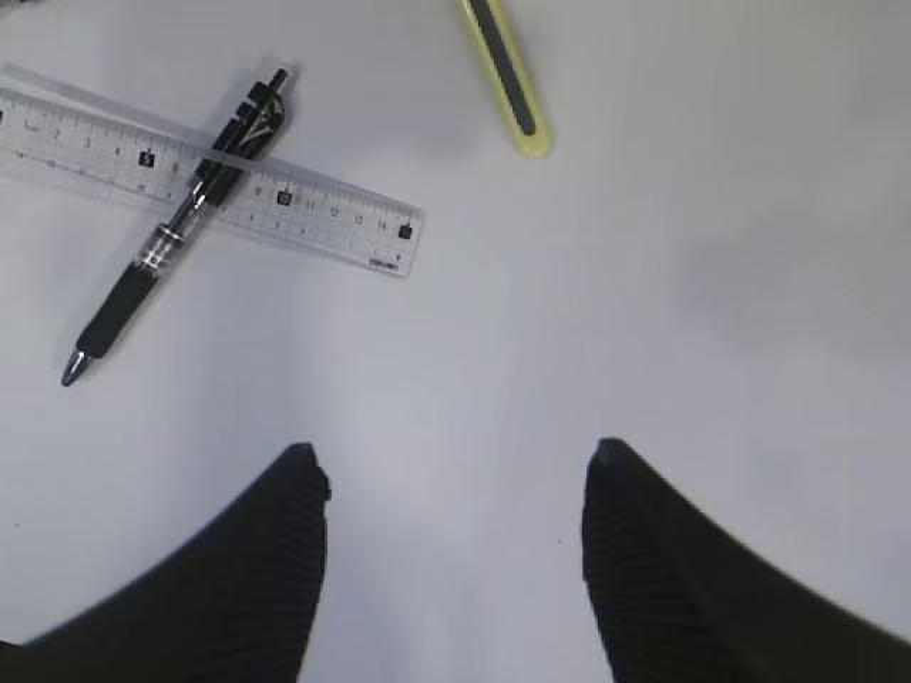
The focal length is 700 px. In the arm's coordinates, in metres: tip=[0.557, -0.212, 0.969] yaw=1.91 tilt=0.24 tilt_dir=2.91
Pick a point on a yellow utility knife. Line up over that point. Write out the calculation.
Yellow utility knife: pixel (498, 49)
Where the gripper would land: (389, 280)
Offset right in the image ≈ 0.045 m
Offset up in the image ≈ 0.092 m
Image right, in the arm's axes = (cos(yaw), sin(yaw)) = (cos(1.91), sin(1.91)) = (-0.333, 0.943)
Image up, in the arm's axes = (-sin(yaw), cos(yaw)) = (-0.943, -0.333)
Move = offset right × image right + offset up × image up = 0.045 × (-0.333, 0.943) + 0.092 × (-0.943, -0.333) = (-0.102, 0.012) m
Goal = tip + move = (0.557, -0.212) + (-0.102, 0.012) = (0.455, -0.200) m
Length of the move = √((-0.102)² + 0.012²) = 0.103 m
Already lined up (within 0.02 m)? 0.103 ≥ 0.02, so no
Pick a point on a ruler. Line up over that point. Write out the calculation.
Ruler: pixel (59, 145)
Where the gripper would land: (389, 280)
Offset right in the image ≈ -0.117 m
Offset up in the image ≈ 0.054 m
Image right, in the arm's axes = (cos(yaw), sin(yaw)) = (cos(1.91), sin(1.91)) = (-0.333, 0.943)
Image up, in the arm's axes = (-sin(yaw), cos(yaw)) = (-0.943, -0.333)
Move = offset right × image right + offset up × image up = -0.117 × (-0.333, 0.943) + 0.054 × (-0.943, -0.333) = (-0.012, -0.128) m
Goal = tip + move = (0.557, -0.212) + (-0.012, -0.128) = (0.545, -0.340) m
Length of the move = √((-0.012)² + (-0.128)²) = 0.129 m
Already lined up (within 0.02 m)? 0.129 ≥ 0.02, so no
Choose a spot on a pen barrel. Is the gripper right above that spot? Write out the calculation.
Pen barrel: pixel (134, 285)
Where the gripper would land: (389, 280)
Offset right in the image ≈ -0.097 m
Offset up in the image ≈ 0.002 m
Image right, in the arm's axes = (cos(yaw), sin(yaw)) = (cos(1.91), sin(1.91)) = (-0.333, 0.943)
Image up, in the arm's axes = (-sin(yaw), cos(yaw)) = (-0.943, -0.333)
Move = offset right × image right + offset up × image up = -0.097 × (-0.333, 0.943) + 0.002 × (-0.943, -0.333) = (0.030, -0.092) m
Goal = tip + move = (0.557, -0.212) + (0.030, -0.092) = (0.587, -0.304) m
Length of the move = √(0.030² + (-0.092)²) = 0.097 m
Lined up (within 0.02 m)? 0.097 ≥ 0.02, so no
